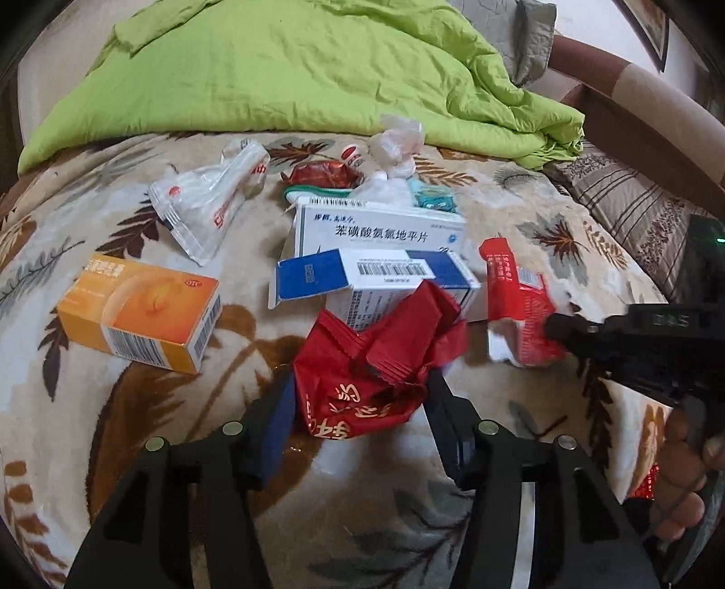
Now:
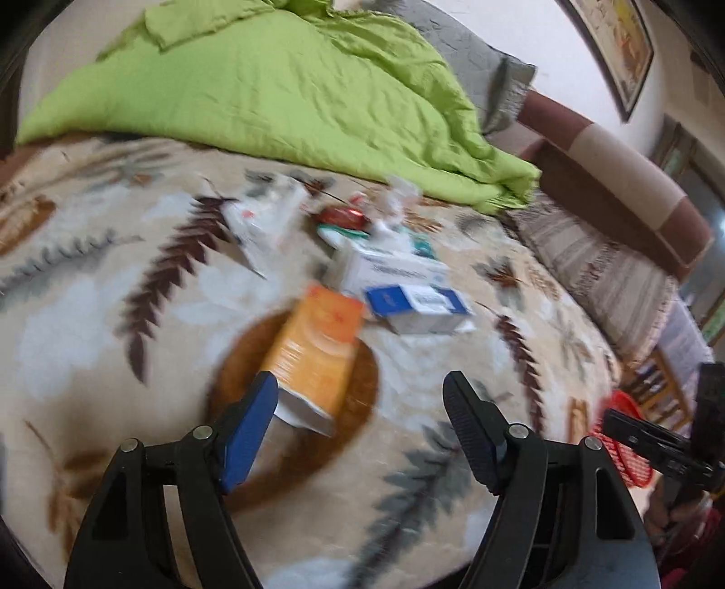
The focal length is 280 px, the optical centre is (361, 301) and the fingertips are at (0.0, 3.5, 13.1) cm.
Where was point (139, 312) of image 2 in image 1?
[56, 321]
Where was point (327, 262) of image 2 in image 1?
[289, 232]
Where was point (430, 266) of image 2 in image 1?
[433, 219]
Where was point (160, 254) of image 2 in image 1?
[94, 254]
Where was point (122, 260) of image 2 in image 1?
[63, 267]
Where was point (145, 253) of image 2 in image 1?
[82, 256]
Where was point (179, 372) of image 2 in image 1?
[85, 387]
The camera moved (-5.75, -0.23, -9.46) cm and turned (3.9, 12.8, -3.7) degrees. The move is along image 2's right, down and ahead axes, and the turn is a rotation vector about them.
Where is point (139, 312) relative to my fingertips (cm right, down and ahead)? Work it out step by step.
In image 1: (56, 321)
Lens distortion: too large to triangulate
Depth by eye ≈ 14.9 cm
Right of the camera ≈ -15.4 cm
Down from the camera ≈ 0.7 cm
From the fingertips = (right, down, depth) - fingertips = (-15.4, 0.7, 14.9) - (0.0, 3.5, 13.1) = (-15.4, -2.8, 1.8) cm
Between the fingers? no
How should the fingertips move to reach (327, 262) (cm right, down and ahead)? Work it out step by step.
In image 1: (289, 232)
Lens distortion: small
Without the rotation = (289, 232) rotated by (-3.9, -12.8, 3.7) degrees = (223, 240)
Disparity in x = 223 - 327 = -104 px
Pixels from centre = 223 - 361 = -138 px
Depth = (focal length × move right - pixels from centre × move ahead) / disparity = (280 × (-5.75) - (-138) × (-9.46)) / (-104) = (-1610 - 1305.48) / (-104) = -2915.48 / (-104) = 28.0 cm
Right of the camera = (x - centre x) × depth / focal length = (327 - 361) × 28.0 / 280 = -3.4 cm
Down from the camera = (y - centre y) × depth / focal length = (262 - 301) × 28.0 / 280 = -3.9 cm
From the fingertips = (right, down, depth) - fingertips = (-3.4, -3.9, 28.0) - (0.0, 3.5, 13.1) = (-3.4, -7.4, 14.9) cm
Between the fingers? no
